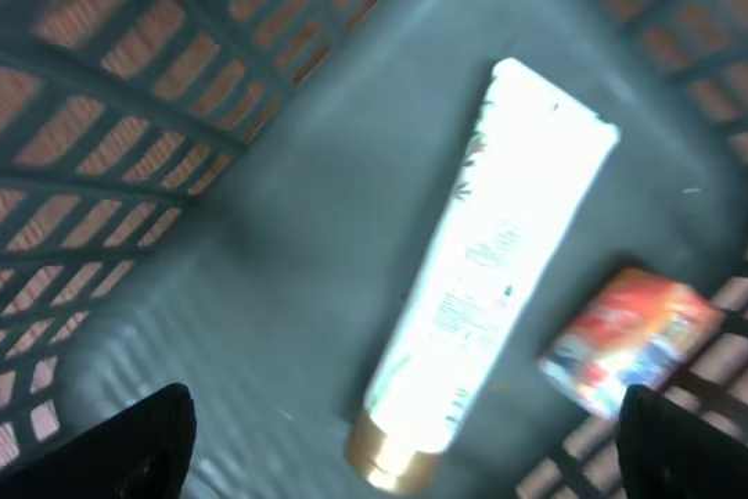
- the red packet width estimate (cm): 4.9
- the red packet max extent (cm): 7.3
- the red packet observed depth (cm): 20.3
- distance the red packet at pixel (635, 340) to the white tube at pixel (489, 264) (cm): 7.4
